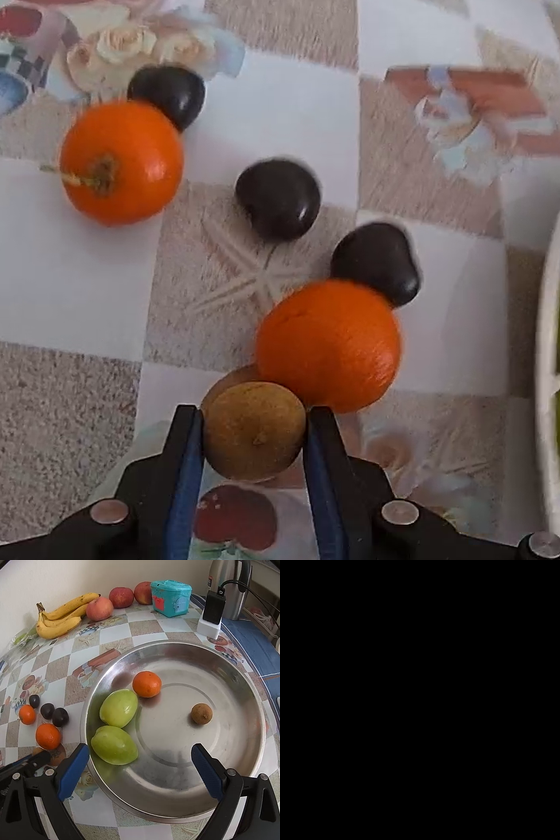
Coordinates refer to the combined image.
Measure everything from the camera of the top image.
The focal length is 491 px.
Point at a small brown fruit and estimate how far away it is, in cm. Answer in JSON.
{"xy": [253, 433], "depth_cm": 11.4}
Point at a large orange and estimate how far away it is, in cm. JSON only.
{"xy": [329, 346], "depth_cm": 12.1}
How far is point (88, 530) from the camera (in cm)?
7.0
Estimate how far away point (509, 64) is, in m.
0.21
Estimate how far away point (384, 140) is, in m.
0.18
